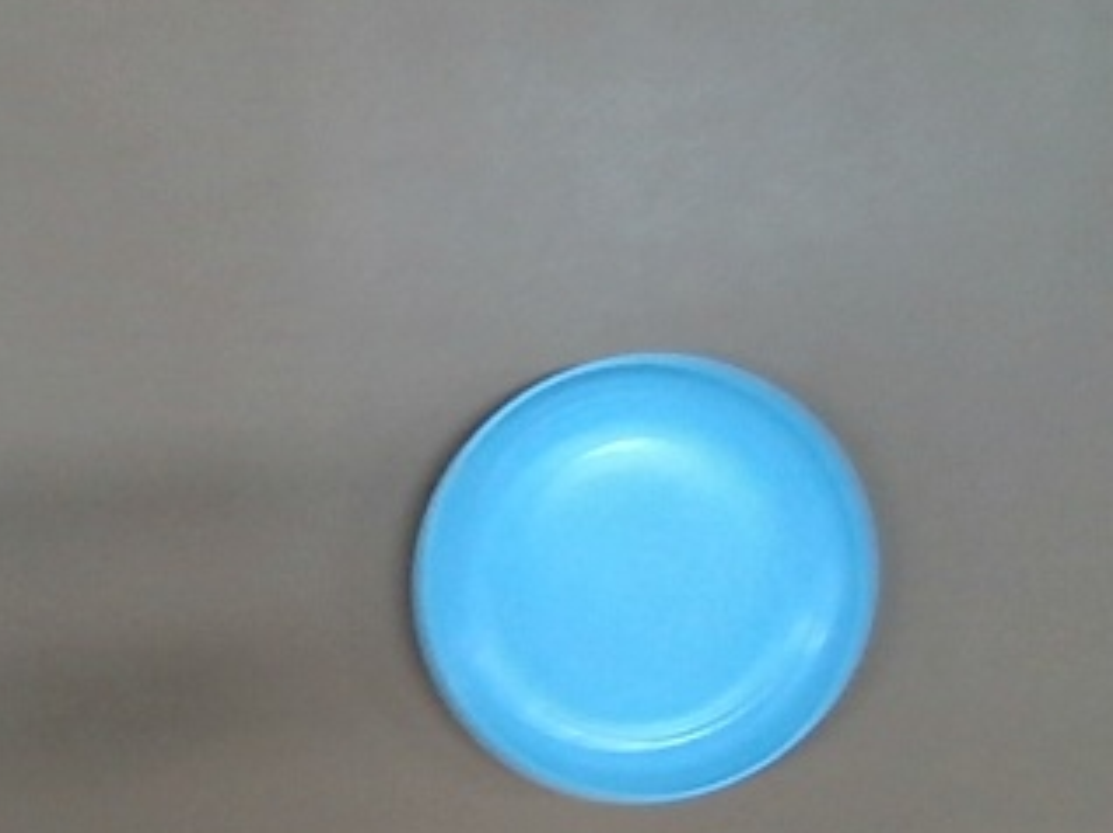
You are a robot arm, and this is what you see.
Hey, how wide's the blue plate at pixel x=645, y=547? Answer in centimetres. Answer in JSON.

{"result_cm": 20.0}

